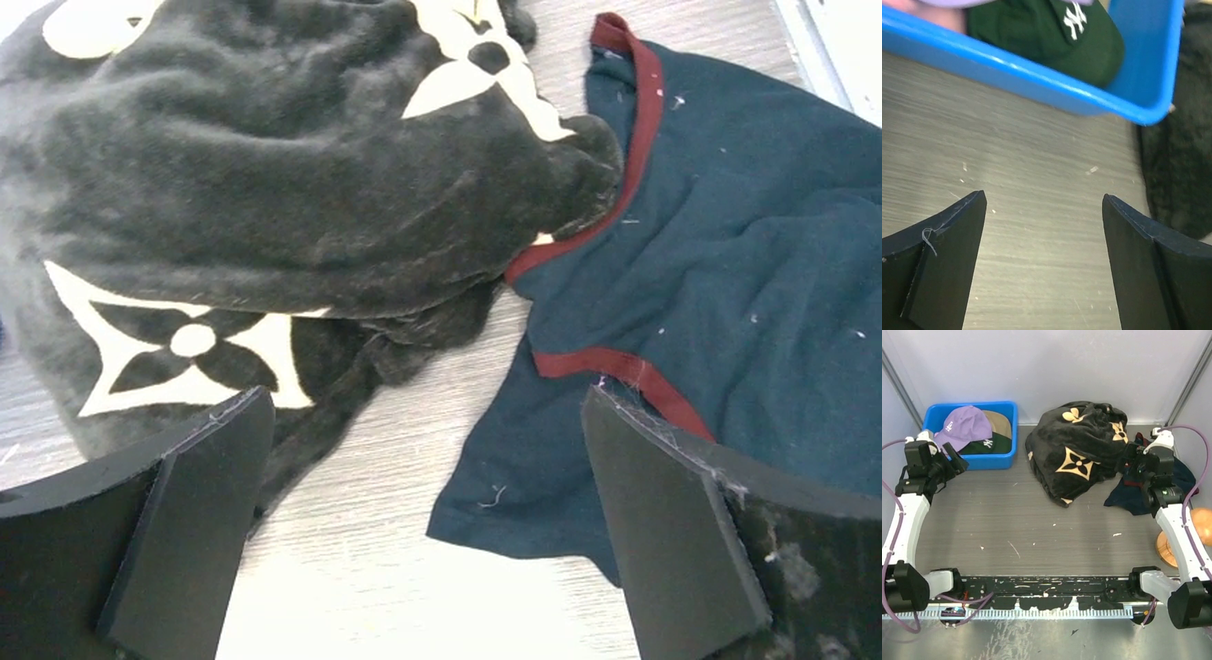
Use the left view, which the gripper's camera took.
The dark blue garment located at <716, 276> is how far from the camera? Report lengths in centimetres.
Depth: 32.9cm.
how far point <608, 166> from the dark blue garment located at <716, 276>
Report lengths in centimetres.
Looks like 10.2cm.
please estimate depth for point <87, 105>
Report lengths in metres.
The depth is 0.282m.
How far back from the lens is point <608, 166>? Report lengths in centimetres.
I'd estimate 36.1cm.
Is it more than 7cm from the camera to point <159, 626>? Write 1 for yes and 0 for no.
1
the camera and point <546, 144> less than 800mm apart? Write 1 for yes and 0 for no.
1
